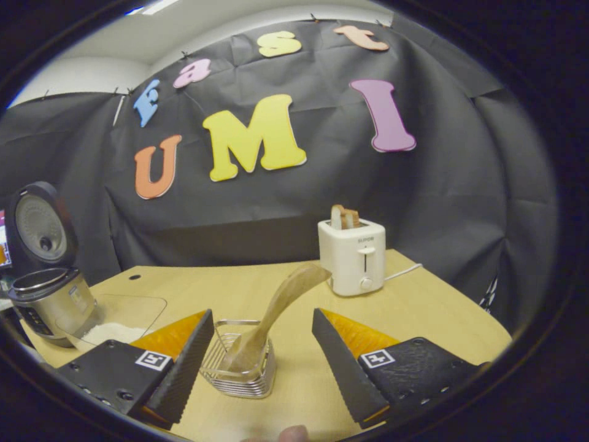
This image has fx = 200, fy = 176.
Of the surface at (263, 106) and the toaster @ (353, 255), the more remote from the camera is the surface at (263, 106).
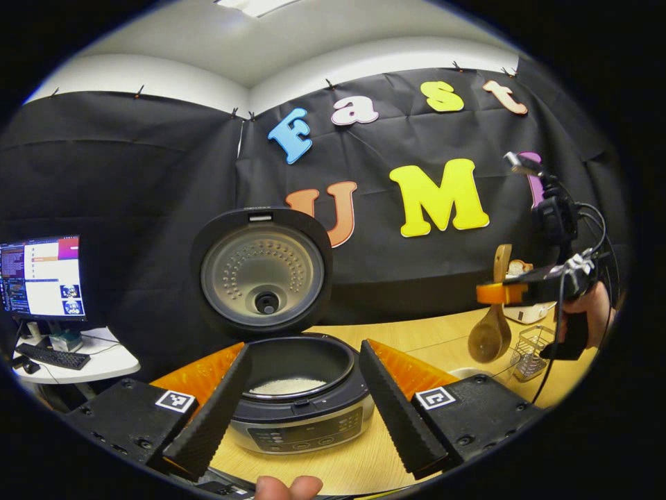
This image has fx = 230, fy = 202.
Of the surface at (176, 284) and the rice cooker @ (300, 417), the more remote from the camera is the surface at (176, 284).
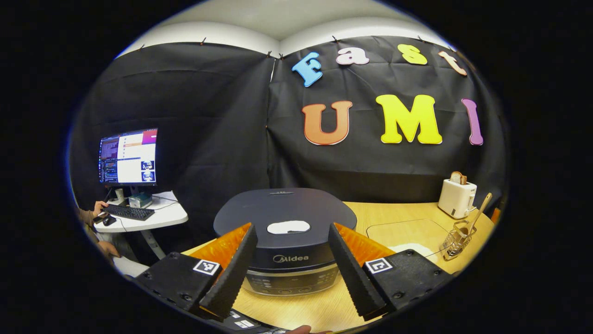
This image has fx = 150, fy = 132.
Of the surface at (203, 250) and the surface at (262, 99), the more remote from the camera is the surface at (262, 99).
